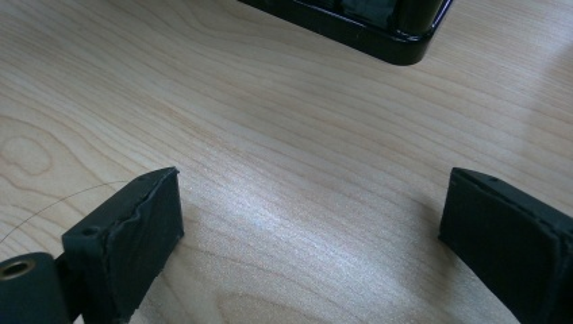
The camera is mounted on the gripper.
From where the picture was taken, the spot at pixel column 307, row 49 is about 0.14 m away.
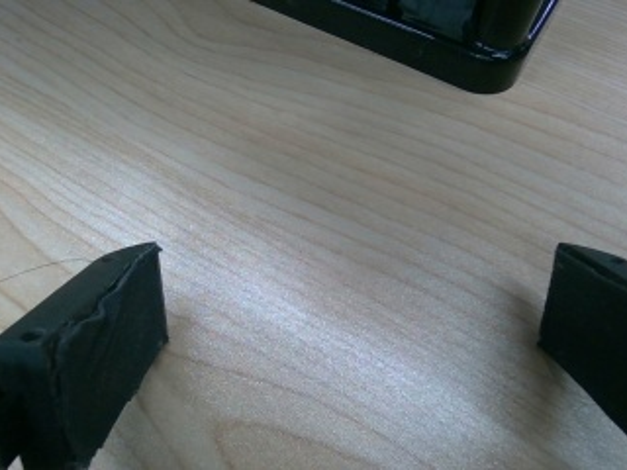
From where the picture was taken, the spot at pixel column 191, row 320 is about 0.10 m away.
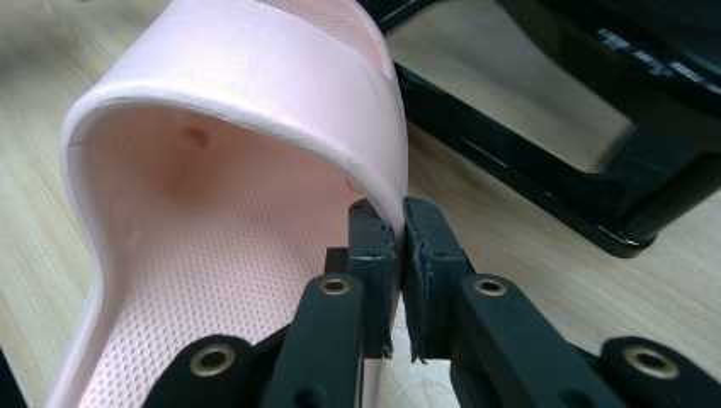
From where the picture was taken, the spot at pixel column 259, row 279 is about 0.16 m away.
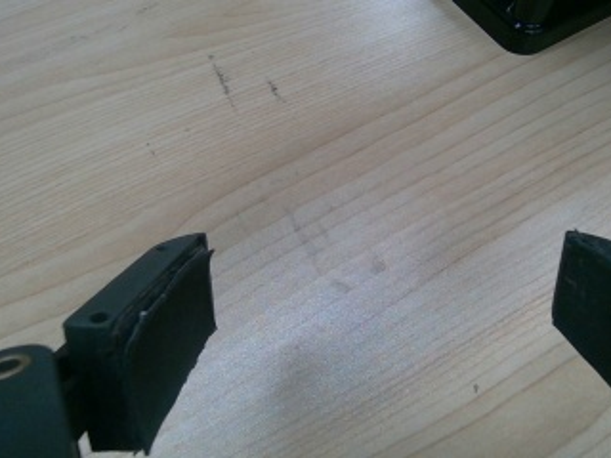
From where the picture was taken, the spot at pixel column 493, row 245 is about 0.15 m away.
